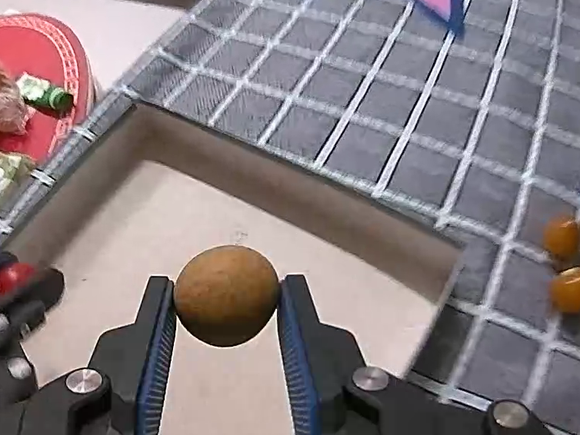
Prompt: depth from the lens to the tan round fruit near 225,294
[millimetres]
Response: The depth is 111 millimetres.

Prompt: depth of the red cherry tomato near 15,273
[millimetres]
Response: The depth is 193 millimetres.

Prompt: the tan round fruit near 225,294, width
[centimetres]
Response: The tan round fruit near 225,294: about 2.7 centimetres.

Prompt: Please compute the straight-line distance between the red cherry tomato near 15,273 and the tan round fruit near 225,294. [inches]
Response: The distance is about 4.9 inches.

